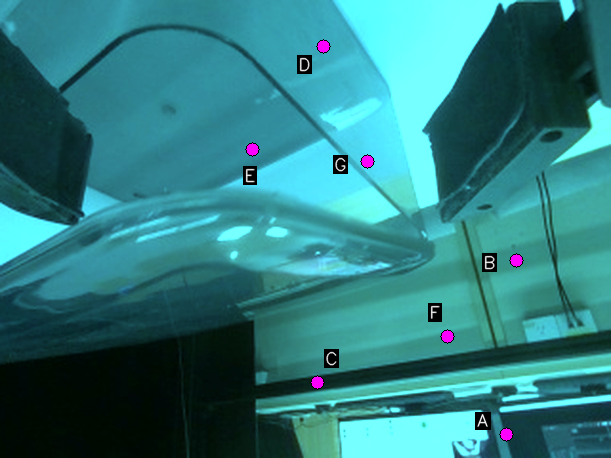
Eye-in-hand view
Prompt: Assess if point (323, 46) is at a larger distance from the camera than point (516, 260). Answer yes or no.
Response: no

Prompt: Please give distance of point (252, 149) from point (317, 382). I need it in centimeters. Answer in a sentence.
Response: It's about 97.2 centimetres.

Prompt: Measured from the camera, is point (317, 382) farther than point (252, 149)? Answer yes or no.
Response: yes

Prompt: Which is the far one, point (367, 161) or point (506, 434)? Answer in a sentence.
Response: That would be point (506, 434).

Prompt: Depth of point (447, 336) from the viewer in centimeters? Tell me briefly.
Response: 134.4 centimetres or so.

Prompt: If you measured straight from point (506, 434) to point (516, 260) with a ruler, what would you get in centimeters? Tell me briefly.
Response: Roughly 62.7 centimetres.

